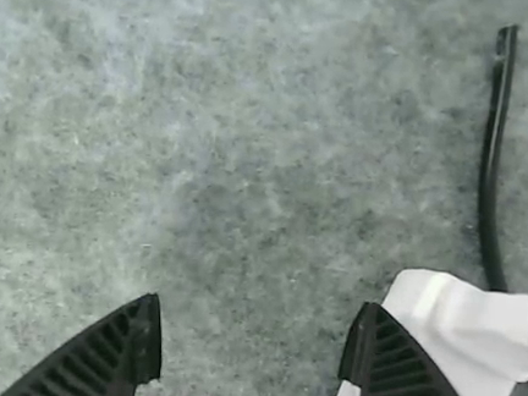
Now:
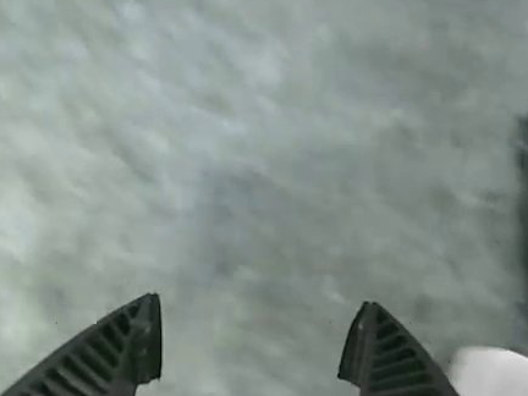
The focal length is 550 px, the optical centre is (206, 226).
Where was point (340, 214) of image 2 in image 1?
[296, 117]
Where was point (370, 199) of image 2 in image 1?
[331, 104]
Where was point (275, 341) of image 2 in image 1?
[212, 245]
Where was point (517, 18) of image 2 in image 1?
out of view
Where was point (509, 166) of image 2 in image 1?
[482, 83]
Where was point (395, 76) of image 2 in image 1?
out of view
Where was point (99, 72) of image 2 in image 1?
out of view
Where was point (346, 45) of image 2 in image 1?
out of view
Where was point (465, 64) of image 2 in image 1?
out of view
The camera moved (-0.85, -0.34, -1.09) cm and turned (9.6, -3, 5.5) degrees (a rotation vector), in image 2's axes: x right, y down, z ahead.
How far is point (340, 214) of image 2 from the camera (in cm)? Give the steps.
Match in image 1: (296, 117)
Lens distortion: small
Corrected for the turn = (296, 117) rotated by (-9.6, 3, -5.5) degrees = (317, 200)
Disparity in x = 317 - 340 = -23 px
Pixels from centre = 317 - 206 = 111 px
Depth = (focal length * move right - pixels from centre * move ahead) / disparity = (550 * (-0.85) - 111 * (-1.09)) / (-23) = (-467.5 - (-120.99)) / (-23) = -346.51 / (-23) = 15.1 cm
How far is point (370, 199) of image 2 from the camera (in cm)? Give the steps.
Match in image 1: (331, 104)
Lens distortion: small
Corrected for the turn = (331, 104) rotated by (-9.6, 3, -5.5) degrees = (350, 184)
Disparity in x = 350 - 370 = -20 px
Pixels from centre = 350 - 206 = 144 px
Depth = (focal length * move right - pixels from centre * move ahead) / disparity = (550 * (-0.85) - 144 * (-1.09)) / (-20) = (-467.5 - (-156.96)) / (-20) = -310.54 / (-20) = 15.5 cm
